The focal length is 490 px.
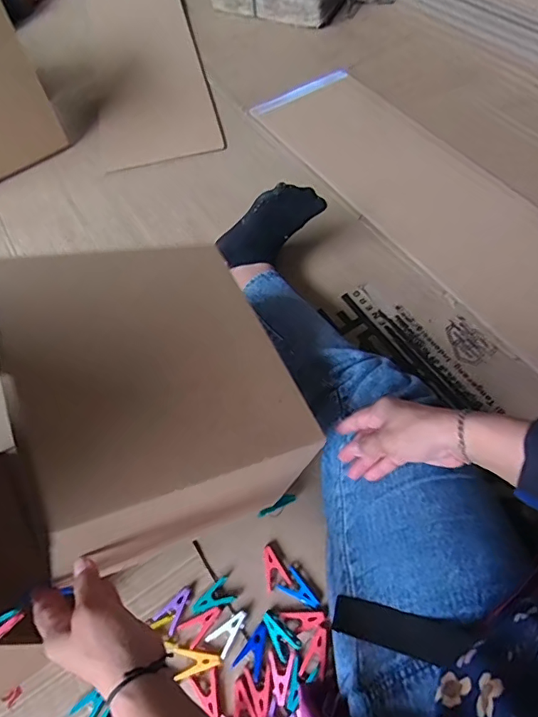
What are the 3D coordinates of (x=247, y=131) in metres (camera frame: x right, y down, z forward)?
(-0.045, -0.470, 1.008)

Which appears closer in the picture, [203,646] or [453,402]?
[203,646]

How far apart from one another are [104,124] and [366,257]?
2.099ft

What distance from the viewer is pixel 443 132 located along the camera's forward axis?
0.944 metres

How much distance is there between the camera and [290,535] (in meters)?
0.625

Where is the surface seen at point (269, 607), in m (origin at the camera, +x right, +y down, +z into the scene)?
(0.000, 0.299, 0.585)

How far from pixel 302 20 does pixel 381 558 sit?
3.907ft

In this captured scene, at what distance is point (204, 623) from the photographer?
0.568 meters

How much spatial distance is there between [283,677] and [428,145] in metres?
0.927

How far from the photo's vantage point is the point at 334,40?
1.155 m

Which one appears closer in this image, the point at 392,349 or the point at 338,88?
the point at 392,349

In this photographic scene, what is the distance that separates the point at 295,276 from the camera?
81.5cm

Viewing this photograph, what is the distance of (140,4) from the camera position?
123.9cm

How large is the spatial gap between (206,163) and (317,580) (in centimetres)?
78.5

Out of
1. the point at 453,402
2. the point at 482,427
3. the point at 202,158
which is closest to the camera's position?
the point at 482,427

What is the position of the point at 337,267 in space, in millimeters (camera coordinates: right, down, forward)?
(114, -151, 811)

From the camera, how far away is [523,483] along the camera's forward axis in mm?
396

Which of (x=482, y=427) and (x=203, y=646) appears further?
(x=203, y=646)

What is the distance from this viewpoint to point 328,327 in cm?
64.9

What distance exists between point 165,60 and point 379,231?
66.6 centimetres

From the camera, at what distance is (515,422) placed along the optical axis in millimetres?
402

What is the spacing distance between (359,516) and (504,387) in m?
0.349

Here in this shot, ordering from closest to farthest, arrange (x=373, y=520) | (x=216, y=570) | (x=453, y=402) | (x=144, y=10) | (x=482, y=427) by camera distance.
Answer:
(x=482, y=427)
(x=373, y=520)
(x=216, y=570)
(x=453, y=402)
(x=144, y=10)
